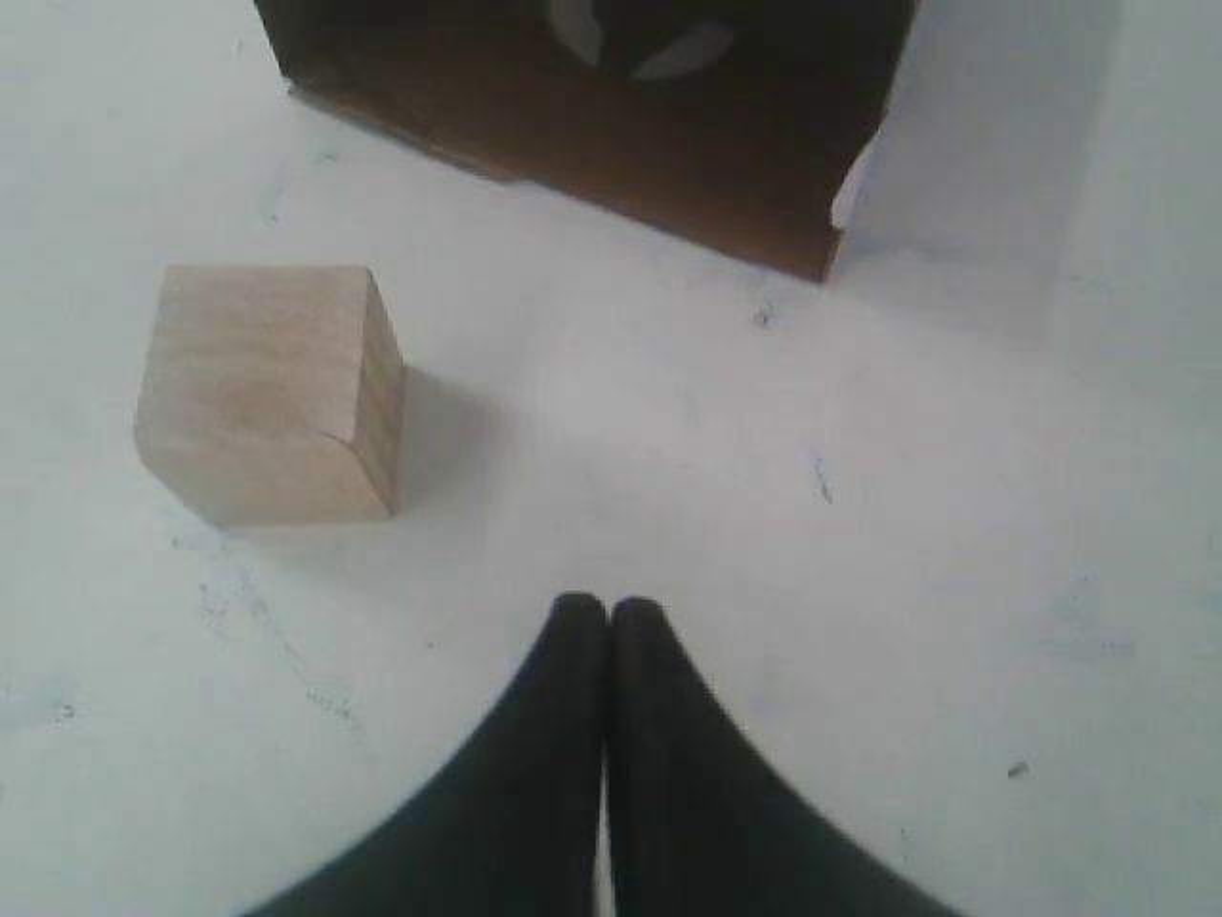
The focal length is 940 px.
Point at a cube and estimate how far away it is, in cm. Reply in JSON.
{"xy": [270, 419], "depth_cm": 25.1}
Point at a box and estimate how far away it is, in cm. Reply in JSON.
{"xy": [732, 153], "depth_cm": 36.4}
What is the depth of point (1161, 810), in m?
0.273
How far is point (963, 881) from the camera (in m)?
0.264
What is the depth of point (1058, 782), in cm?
27.6
